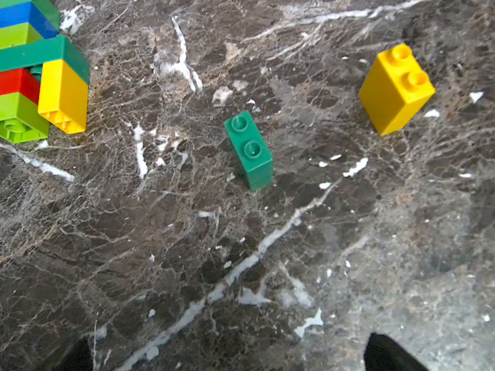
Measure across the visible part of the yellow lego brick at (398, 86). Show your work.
Actual span ≈ 4.0 cm
Opposite edges: (364, 106), (424, 72)
Span in the image = √((424 - 364)² + (106 - 72)²) = 69 px
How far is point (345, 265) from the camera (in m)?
0.17
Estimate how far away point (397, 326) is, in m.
0.15
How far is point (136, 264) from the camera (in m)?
0.19
